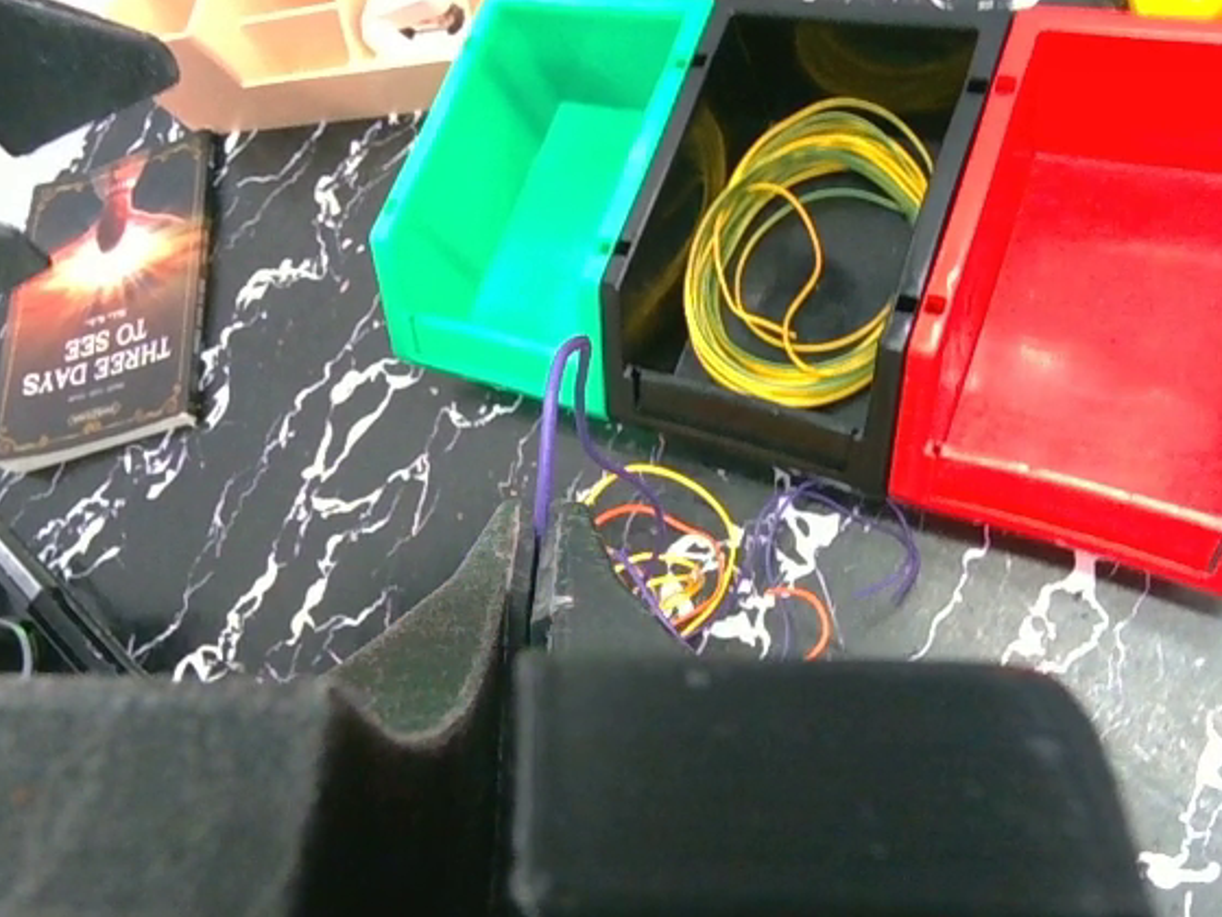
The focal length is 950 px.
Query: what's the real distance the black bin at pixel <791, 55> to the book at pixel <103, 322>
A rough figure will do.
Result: about 447 mm
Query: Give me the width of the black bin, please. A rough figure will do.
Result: about 116 mm
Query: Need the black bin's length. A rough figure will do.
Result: about 183 mm
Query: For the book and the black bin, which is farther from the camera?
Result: the book
